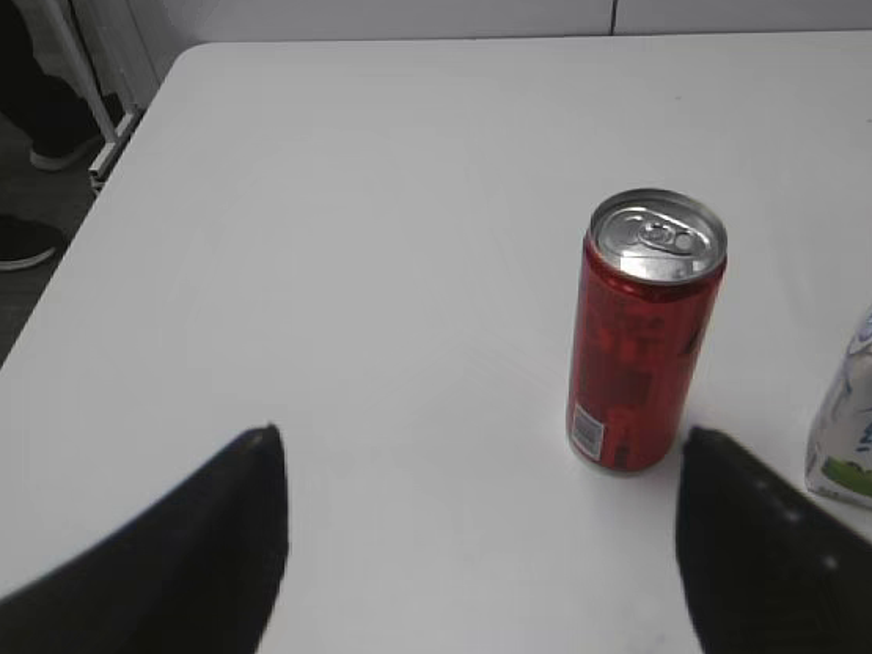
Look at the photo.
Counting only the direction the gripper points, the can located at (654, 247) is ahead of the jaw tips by 18 cm.
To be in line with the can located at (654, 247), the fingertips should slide 7 cm right.
